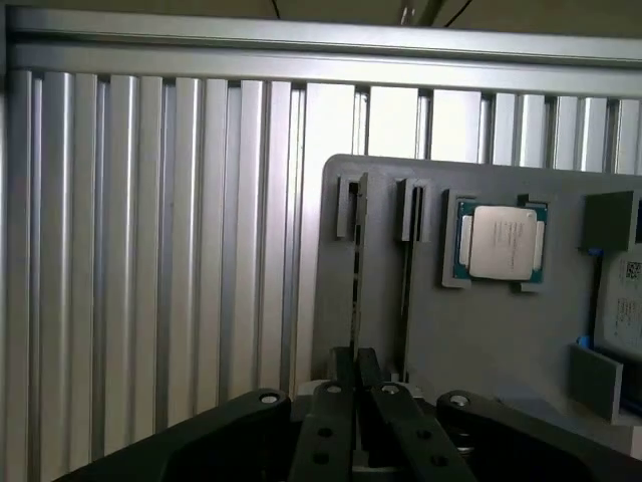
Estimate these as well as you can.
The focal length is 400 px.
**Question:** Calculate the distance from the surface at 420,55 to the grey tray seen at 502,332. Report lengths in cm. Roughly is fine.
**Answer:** 18 cm

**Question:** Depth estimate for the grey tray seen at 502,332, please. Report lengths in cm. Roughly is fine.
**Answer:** 24 cm

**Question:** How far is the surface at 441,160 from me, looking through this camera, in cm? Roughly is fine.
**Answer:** 25 cm

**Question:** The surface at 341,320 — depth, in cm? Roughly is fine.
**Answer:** 24 cm

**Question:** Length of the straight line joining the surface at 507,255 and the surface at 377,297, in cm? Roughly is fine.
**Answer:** 8 cm

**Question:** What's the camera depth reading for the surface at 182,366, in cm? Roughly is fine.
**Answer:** 25 cm

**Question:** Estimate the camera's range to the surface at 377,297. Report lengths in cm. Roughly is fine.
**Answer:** 24 cm

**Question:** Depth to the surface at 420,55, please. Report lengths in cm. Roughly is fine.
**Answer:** 25 cm

